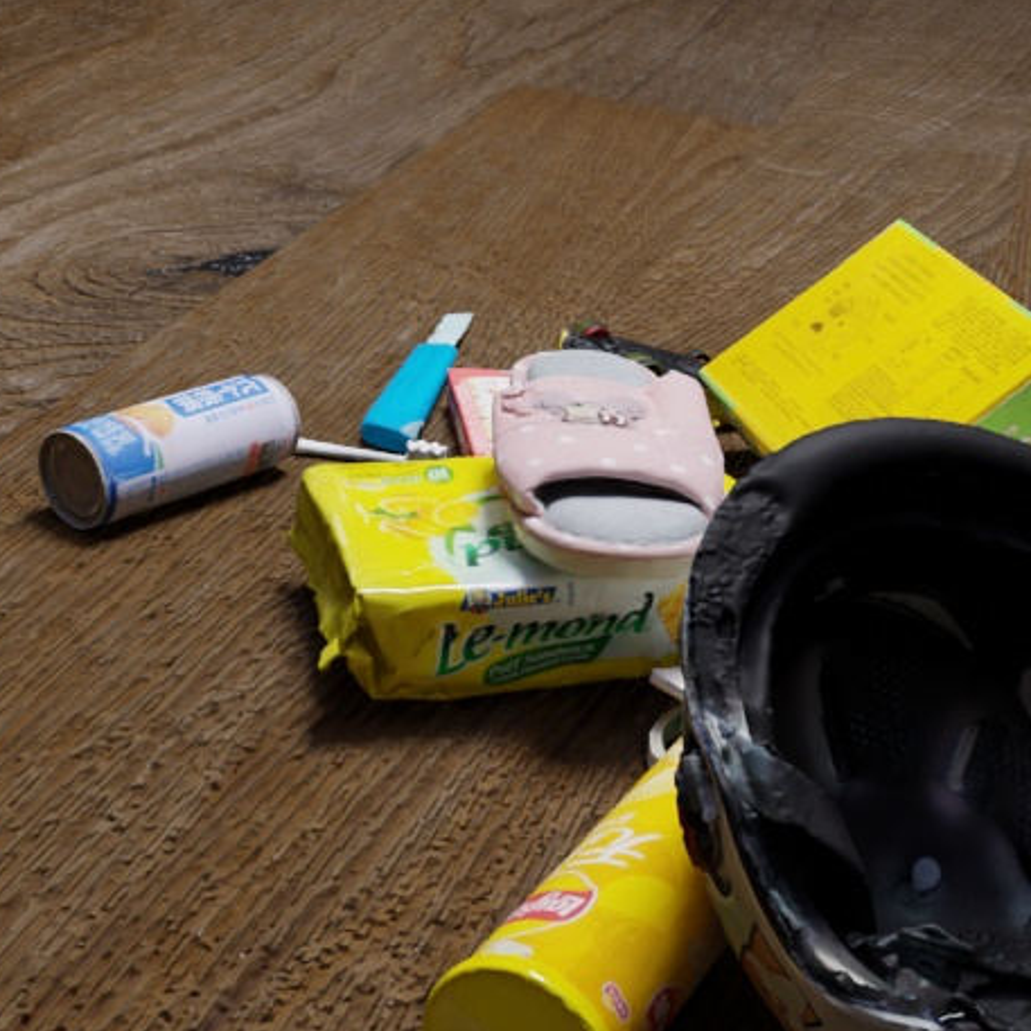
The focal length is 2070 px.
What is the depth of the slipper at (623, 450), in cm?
101.3
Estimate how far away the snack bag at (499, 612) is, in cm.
100.4
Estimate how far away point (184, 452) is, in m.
1.070
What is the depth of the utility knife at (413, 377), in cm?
128.4
